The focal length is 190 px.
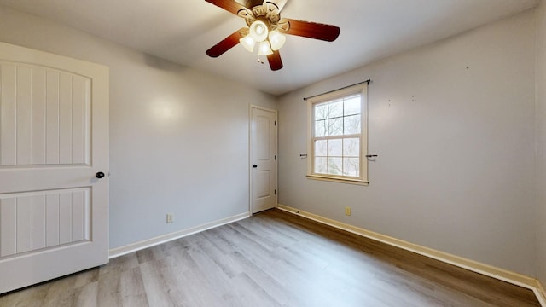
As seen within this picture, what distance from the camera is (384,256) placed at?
83.5 inches

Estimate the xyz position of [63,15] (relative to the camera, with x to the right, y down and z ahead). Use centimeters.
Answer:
(-194, -127, 176)

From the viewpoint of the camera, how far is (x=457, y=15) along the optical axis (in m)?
1.71

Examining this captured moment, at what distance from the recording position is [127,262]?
2000 millimetres

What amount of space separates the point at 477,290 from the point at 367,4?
101 inches

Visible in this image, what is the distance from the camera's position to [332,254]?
216 cm

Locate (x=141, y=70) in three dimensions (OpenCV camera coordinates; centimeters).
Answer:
(-161, -102, 233)

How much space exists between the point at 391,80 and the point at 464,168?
4.15ft

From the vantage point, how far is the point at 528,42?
164cm

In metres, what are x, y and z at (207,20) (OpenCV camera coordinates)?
(-0.62, -1.26, 1.80)

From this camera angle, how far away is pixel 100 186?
1.91 meters

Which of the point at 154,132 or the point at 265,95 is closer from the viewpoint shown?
the point at 154,132

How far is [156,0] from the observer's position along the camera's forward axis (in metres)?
1.57

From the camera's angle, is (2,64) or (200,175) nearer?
(2,64)

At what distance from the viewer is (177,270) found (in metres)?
1.86

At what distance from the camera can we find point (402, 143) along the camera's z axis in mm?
2338

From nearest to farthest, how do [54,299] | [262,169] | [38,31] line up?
[54,299] < [38,31] < [262,169]

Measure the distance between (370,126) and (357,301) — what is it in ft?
6.60

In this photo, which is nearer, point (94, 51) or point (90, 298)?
point (90, 298)

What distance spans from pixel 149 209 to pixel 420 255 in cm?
324

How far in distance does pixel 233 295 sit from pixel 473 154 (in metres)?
2.59

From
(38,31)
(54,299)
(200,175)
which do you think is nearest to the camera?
(54,299)

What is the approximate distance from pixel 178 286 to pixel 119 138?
5.60ft
